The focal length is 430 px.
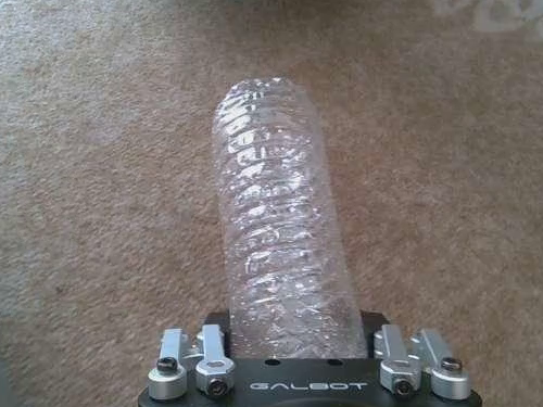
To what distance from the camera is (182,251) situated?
0.247m

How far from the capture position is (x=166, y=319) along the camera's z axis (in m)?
0.225

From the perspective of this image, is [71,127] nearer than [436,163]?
No

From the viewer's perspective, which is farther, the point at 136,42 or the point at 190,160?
the point at 136,42

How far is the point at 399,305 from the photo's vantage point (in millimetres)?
221

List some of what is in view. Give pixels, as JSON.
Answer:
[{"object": "clear ribbed plastic bottle", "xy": [281, 237]}]

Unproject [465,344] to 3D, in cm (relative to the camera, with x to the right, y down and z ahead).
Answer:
(9.7, 7.1, 20.8)

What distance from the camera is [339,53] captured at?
1.131 feet

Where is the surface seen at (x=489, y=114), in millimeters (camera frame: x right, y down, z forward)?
(150, -61, 294)

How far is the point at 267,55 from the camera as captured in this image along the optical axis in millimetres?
348

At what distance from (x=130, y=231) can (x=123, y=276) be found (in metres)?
0.030

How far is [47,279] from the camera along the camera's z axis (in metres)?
0.244

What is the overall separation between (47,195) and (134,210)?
6.4 centimetres

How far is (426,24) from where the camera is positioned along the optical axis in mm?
359

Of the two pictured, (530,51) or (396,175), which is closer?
(396,175)

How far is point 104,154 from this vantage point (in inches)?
11.72

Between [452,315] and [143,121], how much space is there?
0.242m

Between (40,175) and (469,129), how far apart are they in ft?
0.963
